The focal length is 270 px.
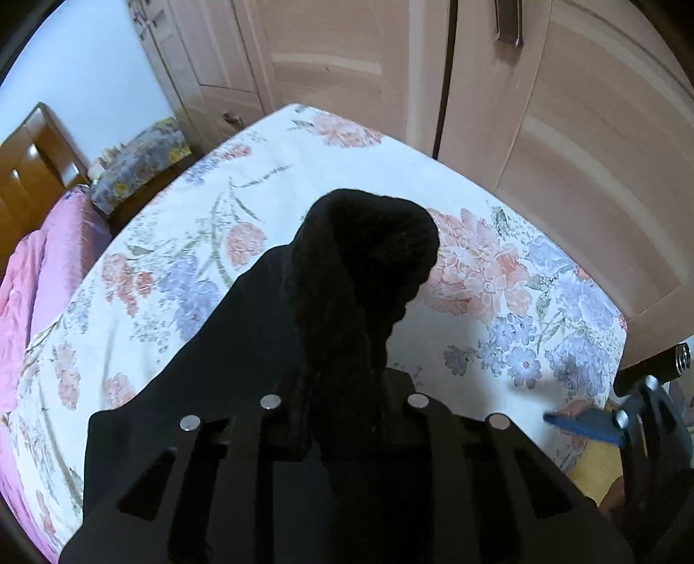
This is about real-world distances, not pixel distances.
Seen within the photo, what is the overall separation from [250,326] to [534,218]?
311 mm

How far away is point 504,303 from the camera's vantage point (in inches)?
7.98

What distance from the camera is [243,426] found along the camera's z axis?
0.064m

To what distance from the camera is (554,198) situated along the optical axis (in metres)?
0.207

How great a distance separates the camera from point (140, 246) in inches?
10.53

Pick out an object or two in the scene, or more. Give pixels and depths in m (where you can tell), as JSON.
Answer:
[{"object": "flowered bed", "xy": [216, 208], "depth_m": 0.276}, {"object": "black pants", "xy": [364, 260]}, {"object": "flowered sheet", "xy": [182, 242], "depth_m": 0.260}]

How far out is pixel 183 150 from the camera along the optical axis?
980 mm

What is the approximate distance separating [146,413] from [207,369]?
0.081m

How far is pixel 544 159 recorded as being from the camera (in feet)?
0.607

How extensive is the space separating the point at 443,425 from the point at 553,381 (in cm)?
18.8

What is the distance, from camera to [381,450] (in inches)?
2.53

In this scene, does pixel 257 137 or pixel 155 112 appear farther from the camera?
pixel 155 112

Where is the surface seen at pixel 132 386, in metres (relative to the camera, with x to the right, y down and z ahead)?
(-0.220, 0.102, 0.194)

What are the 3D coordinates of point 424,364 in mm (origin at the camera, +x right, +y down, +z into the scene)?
(58, 58, 189)

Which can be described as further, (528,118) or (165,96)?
(165,96)

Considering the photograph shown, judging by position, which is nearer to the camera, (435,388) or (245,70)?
(435,388)

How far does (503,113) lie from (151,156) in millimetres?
1337

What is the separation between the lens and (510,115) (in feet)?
0.585
